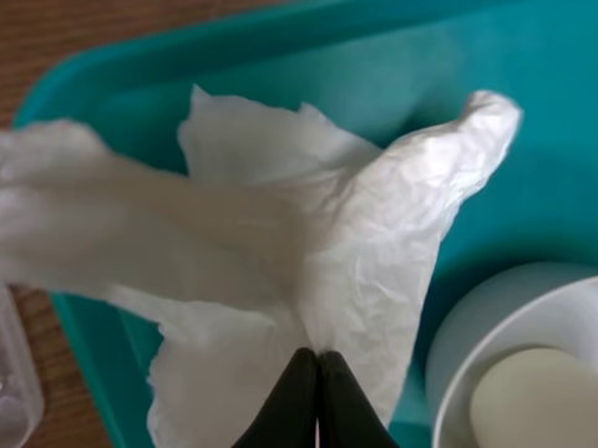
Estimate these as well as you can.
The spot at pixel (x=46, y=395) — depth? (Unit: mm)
192 mm
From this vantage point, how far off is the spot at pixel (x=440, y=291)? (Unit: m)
0.175 m
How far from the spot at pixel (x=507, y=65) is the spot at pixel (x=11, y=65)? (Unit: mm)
190 mm
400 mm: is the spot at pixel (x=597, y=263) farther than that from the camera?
No
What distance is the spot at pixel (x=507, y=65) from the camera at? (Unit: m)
0.152 m
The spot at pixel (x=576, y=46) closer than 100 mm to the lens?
No
